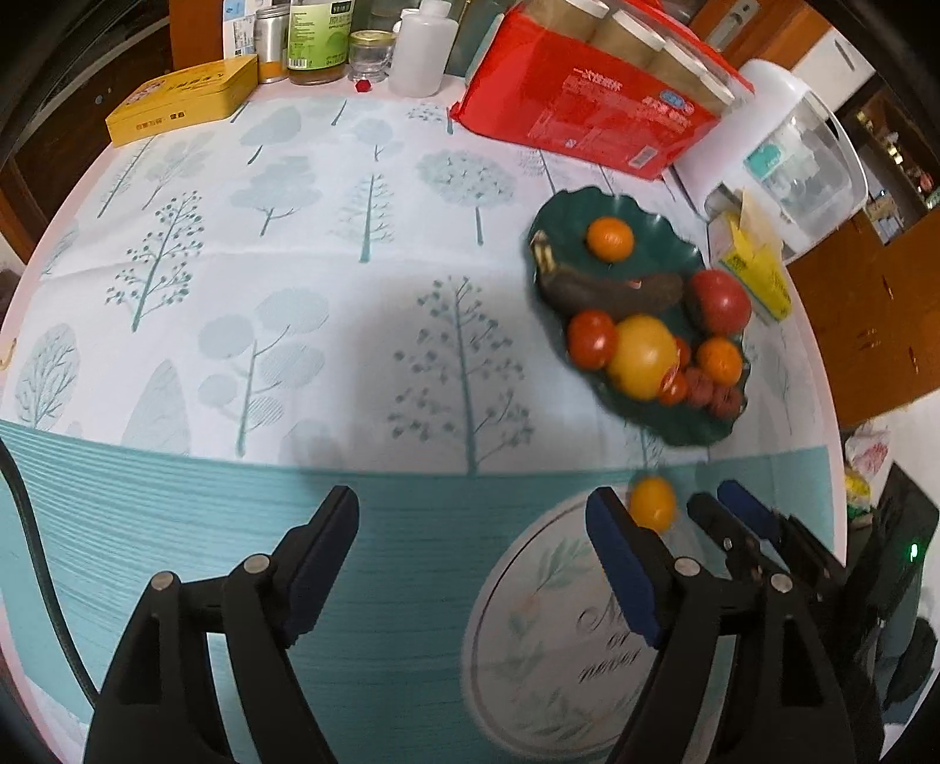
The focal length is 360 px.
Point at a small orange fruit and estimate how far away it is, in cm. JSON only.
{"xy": [651, 502], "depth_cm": 19.8}
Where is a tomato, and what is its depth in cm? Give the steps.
Position in the image: (590, 338)
Edge pixels: (591, 310), (591, 371)
Size in the image = 371 - 310 = 61 px
Physical size ≈ 3.7 cm
Depth = focal length · physical size / size in the image = 360 · 3.7 / 61 = 21.8 cm
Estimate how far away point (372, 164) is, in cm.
25.0
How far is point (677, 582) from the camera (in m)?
0.065
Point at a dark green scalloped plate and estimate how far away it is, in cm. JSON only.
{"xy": [694, 432], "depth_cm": 23.4}
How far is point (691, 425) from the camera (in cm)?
24.0
